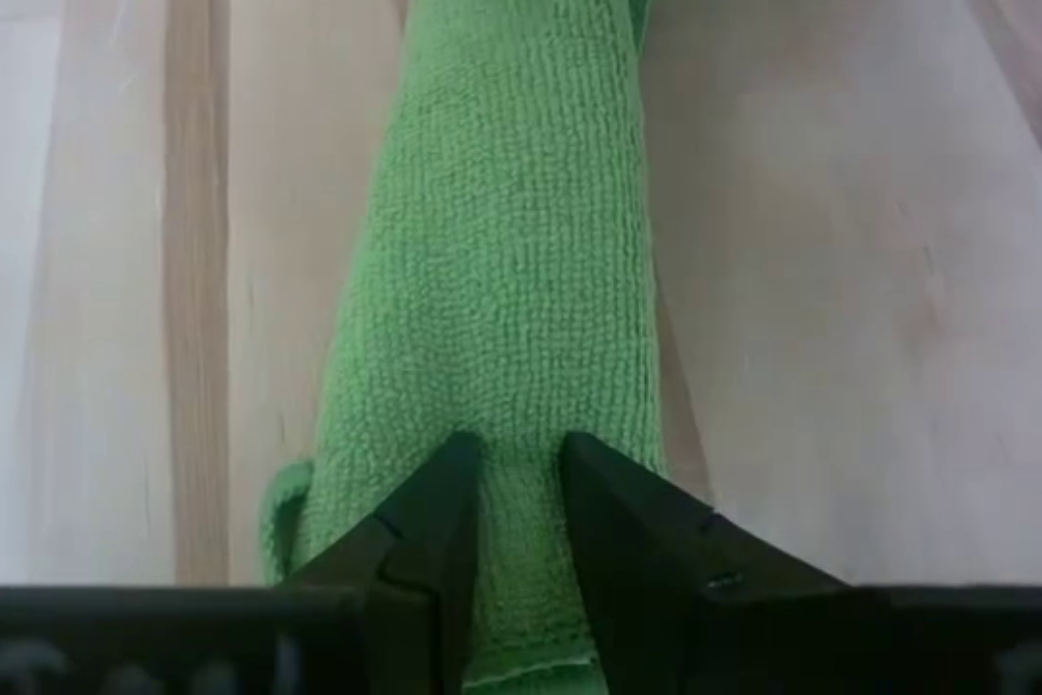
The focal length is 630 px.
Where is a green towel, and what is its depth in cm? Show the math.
Location: (494, 336)
Edges: (349, 284), (657, 371)
Size in the image = sqrt((657 - 349)**2 + (371 - 284)**2) = 320 px
Actual size ~ 5.9 cm
Depth = focal length * actual size / size in the image = 630 * 5.9 / 320 = 11.6 cm
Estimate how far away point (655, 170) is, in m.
0.15
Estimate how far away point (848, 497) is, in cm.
12.2
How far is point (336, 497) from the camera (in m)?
0.11
